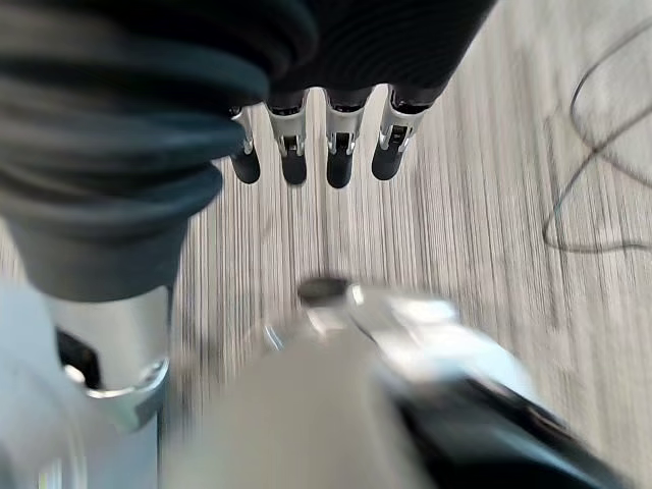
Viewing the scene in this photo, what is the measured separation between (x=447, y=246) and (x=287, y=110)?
0.546 meters

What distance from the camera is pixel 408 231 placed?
60.4 cm

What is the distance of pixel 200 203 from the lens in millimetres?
69

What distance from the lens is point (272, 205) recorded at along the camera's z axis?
0.623 m

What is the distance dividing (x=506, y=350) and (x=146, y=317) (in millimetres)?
652

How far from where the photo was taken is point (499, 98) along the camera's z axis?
60.3cm

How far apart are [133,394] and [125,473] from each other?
558mm

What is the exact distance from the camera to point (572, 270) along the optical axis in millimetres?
575

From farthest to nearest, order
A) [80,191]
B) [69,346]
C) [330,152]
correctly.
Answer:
[330,152] → [69,346] → [80,191]

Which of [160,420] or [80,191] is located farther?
[160,420]

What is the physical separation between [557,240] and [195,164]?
2.280 ft

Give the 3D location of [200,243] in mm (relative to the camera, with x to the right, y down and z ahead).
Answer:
(-216, -31, 628)

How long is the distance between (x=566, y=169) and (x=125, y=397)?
2.427ft

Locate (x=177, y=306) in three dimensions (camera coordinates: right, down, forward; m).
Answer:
(-0.257, 0.090, 0.623)

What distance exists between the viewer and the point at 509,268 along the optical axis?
584 mm

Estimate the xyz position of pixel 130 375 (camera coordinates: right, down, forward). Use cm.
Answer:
(-5.0, 3.2, 9.0)

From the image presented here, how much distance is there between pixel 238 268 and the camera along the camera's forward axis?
0.619 metres

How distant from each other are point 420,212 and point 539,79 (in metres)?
0.328

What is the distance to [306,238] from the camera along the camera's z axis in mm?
614

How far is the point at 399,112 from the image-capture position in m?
0.109

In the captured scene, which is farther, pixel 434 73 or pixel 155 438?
pixel 155 438

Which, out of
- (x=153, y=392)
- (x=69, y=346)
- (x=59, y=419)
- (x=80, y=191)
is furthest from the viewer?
(x=59, y=419)

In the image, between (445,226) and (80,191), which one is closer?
(80,191)
